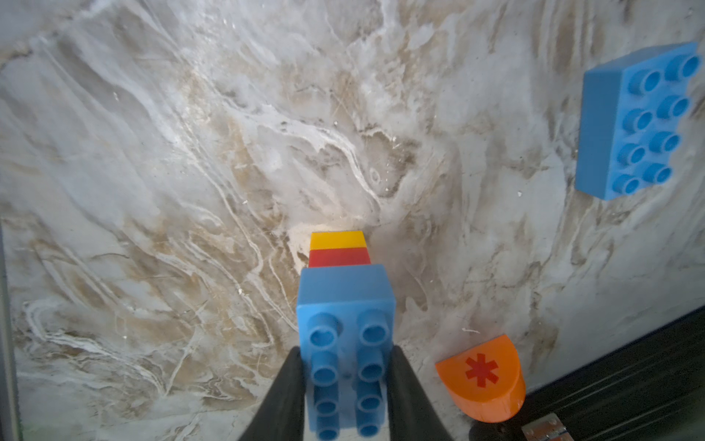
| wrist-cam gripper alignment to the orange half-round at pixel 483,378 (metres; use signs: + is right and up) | (0.104, -0.100) |
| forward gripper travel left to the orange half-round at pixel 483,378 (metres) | 0.058 |
